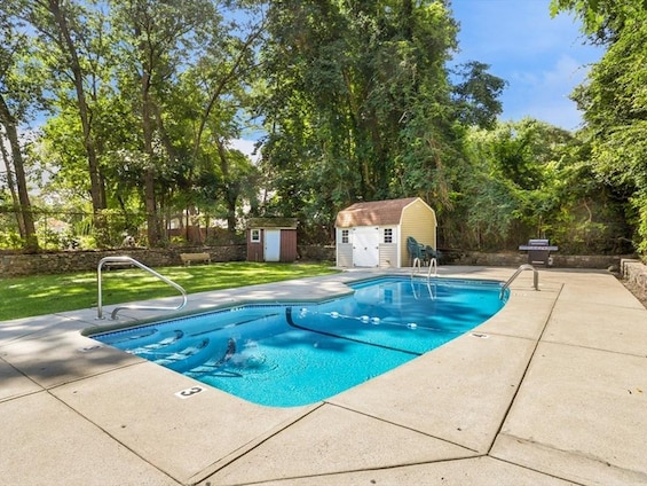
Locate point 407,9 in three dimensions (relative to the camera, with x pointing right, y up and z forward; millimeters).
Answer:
(3754, 10520, 16377)

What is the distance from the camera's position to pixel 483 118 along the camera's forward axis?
18.1 meters

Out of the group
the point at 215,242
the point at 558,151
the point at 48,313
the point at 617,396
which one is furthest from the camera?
the point at 215,242

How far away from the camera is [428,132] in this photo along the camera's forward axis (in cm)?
1521

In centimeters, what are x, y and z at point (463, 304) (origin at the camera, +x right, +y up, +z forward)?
(308, -136, 807)

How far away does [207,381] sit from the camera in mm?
4101

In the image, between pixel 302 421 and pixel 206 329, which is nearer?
pixel 302 421

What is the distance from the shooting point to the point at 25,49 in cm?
1415

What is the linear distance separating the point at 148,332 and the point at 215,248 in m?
12.5

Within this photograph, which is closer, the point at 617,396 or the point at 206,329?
the point at 617,396

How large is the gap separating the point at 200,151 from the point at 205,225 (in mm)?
5505

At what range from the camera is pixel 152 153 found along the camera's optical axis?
16986 millimetres

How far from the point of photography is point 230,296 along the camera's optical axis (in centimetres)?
734

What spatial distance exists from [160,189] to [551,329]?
1895cm

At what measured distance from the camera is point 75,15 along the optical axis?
14492 mm

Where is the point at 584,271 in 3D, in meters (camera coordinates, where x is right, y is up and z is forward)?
(8.39, -0.90, 11.85)

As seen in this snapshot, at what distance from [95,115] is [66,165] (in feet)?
12.0

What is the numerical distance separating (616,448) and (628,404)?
769 millimetres

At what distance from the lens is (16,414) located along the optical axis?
2425 millimetres

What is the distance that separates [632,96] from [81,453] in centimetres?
1258

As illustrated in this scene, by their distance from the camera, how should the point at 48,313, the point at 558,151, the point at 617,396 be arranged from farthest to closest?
the point at 558,151 > the point at 48,313 > the point at 617,396

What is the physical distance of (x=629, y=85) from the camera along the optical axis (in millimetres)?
8739
